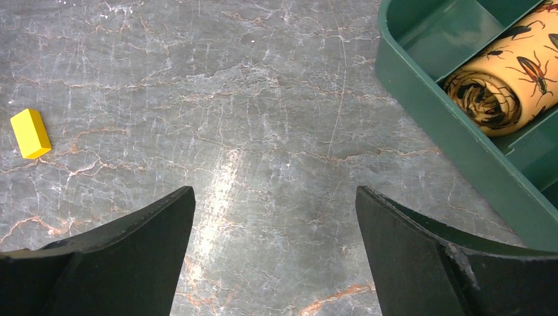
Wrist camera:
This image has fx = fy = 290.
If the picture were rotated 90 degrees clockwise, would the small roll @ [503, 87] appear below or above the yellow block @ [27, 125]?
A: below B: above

A: below

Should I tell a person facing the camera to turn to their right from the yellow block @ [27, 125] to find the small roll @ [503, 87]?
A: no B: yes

A: no

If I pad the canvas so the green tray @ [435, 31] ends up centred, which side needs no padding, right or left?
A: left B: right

A: left

